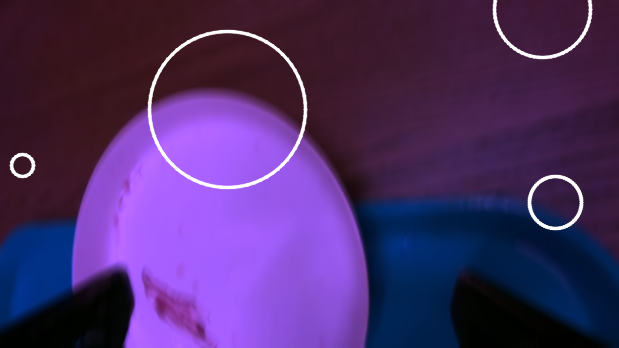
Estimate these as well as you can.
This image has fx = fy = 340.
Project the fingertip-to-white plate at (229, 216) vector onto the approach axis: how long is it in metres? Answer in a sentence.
Looking down the gripper's axis, the fingertips are behind the white plate at (229, 216) by 0.092 m.
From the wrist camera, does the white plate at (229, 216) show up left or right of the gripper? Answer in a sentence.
To grasp the white plate at (229, 216), the jaws have to slide left.
